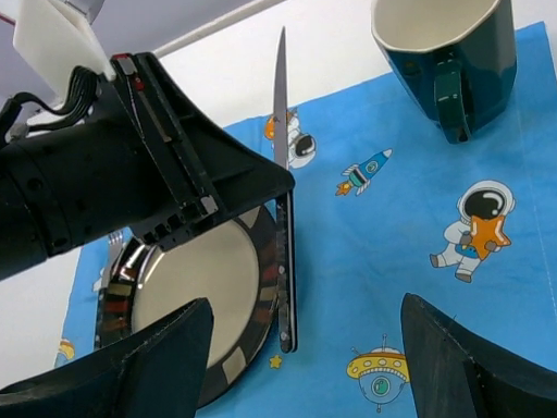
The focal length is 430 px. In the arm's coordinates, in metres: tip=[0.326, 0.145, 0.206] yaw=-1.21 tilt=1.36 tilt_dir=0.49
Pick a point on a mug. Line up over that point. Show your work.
Mug: pixel (445, 39)
Where the gripper would land: (447, 380)
Offset right in the image ≈ 0.054 m
Offset up in the image ≈ 0.170 m
Image right, in the arm's axes = (cos(yaw), sin(yaw)) = (cos(-1.21), sin(-1.21)) = (0.353, -0.936)
Image up, in the arm's axes = (-sin(yaw), cos(yaw)) = (0.936, 0.353)
Move = offset right × image right + offset up × image up = 0.054 × (0.353, -0.936) + 0.170 × (0.936, 0.353) = (0.178, 0.009) m
New position = tip + move = (0.326, 0.145) + (0.178, 0.009) = (0.504, 0.154) m
Length of the move = √(0.178² + 0.009²) = 0.178 m
Lined up before the move (within 0.02 m)? 0.178 ≥ 0.02, so no
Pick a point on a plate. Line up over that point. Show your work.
Plate: pixel (225, 266)
Where the gripper would land: (447, 380)
Offset right in the image ≈ -0.189 m
Offset up in the image ≈ 0.118 m
Image right, in the arm's axes = (cos(yaw), sin(yaw)) = (cos(-1.21), sin(-1.21)) = (0.353, -0.936)
Image up, in the arm's axes = (-sin(yaw), cos(yaw)) = (0.936, 0.353)
Move = offset right × image right + offset up × image up = -0.189 × (0.353, -0.936) + 0.118 × (0.936, 0.353) = (0.044, 0.219) m
New position = tip + move = (0.326, 0.145) + (0.044, 0.219) = (0.370, 0.364) m
Length of the move = √(0.044² + 0.219²) = 0.223 m
Lined up before the move (within 0.02 m)? 0.223 ≥ 0.02, so no
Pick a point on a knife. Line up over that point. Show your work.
Knife: pixel (283, 203)
Where the gripper would land: (447, 380)
Offset right in the image ≈ -0.072 m
Offset up in the image ≈ 0.110 m
Image right, in the arm's axes = (cos(yaw), sin(yaw)) = (cos(-1.21), sin(-1.21)) = (0.353, -0.936)
Image up, in the arm's axes = (-sin(yaw), cos(yaw)) = (0.936, 0.353)
Move = offset right × image right + offset up × image up = -0.072 × (0.353, -0.936) + 0.110 × (0.936, 0.353) = (0.078, 0.106) m
New position = tip + move = (0.326, 0.145) + (0.078, 0.106) = (0.404, 0.251) m
Length of the move = √(0.078² + 0.106²) = 0.132 m
Lined up before the move (within 0.02 m)? 0.132 ≥ 0.02, so no
